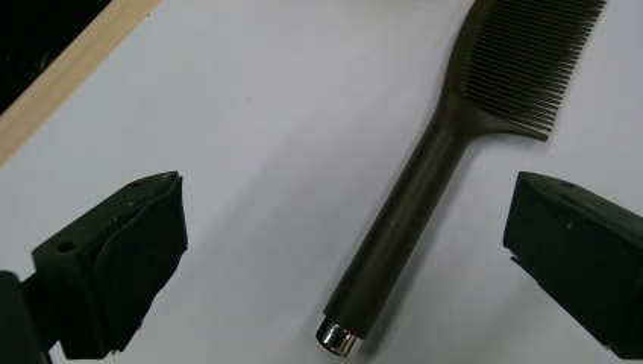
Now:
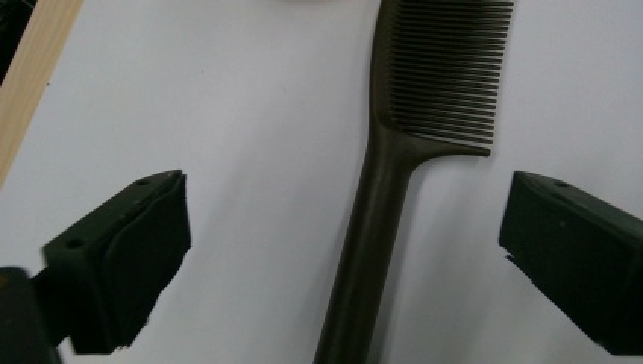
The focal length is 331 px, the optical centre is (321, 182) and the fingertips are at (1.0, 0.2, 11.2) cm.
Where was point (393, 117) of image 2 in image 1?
[465, 87]
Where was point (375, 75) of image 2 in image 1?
[456, 51]
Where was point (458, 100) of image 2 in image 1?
[528, 86]
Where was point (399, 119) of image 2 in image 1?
[470, 90]
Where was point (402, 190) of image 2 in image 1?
[455, 160]
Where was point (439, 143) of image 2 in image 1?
[502, 120]
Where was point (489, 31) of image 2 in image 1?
[573, 28]
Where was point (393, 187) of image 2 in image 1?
[450, 149]
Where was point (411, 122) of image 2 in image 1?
[481, 95]
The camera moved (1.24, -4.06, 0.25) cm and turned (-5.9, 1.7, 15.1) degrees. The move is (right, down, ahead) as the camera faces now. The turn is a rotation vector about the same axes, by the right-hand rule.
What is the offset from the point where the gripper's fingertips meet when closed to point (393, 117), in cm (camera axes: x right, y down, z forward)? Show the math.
Same point in image 1: (465, 87)
Lens distortion: small
Corrected for the turn = (465, 87) rotated by (5.9, -1.7, -15.1) degrees = (424, 16)
Shift in y = 16 - 117 = -101 px
Pixels from centre = 16 - 182 = -166 px
Depth = (focal length · move down - pixels from centre · move ahead) / shift = (331 · (-4.06) - (-166) · 0.25) / (-101) = (-1343.86 - (-41.5)) / (-101) = -1302.36 / (-101) = 12.9 cm
Right of the camera = (x - centre x) · depth / focal length = (393 - 321) · 12.9 / 331 = 2.8 cm
Down from the camera = (y - centre y) · depth / focal length = (117 - 182) · 12.9 / 331 = -2.5 cm
Offset = (right, down, depth) - fingertips = (2.8, -2.5, 12.9) - (1.0, 0.2, 11.2) = (1.8, -2.7, 1.7) cm
Is that point where the fingertips would close? no
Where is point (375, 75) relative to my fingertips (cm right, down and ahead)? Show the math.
Same point in image 1: (456, 51)
Lens distortion: small
Corrected for the turn = (456, 51) rotated by (5.9, -1.7, -15.1) degrees = (407, -20)
Shift in y = -20 - 75 = -95 px
Pixels from centre = -20 - 182 = -202 px
Depth = (focal length · move down - pixels from centre · move ahead) / shift = (331 · (-4.06) - (-202) · 0.25) / (-95) = (-1343.86 - (-50.5)) / (-95) = -1293.36 / (-95) = 13.6 cm
Right of the camera = (x - centre x) · depth / focal length = (375 - 321) · 13.6 / 331 = 2.2 cm
Down from the camera = (y - centre y) · depth / focal length = (75 - 182) · 13.6 / 331 = -4.4 cm
Offset = (right, down, depth) - fingertips = (2.2, -4.4, 13.6) - (1.0, 0.2, 11.2) = (1.2, -4.6, 2.4) cm
Is that point where the fingertips would close? no
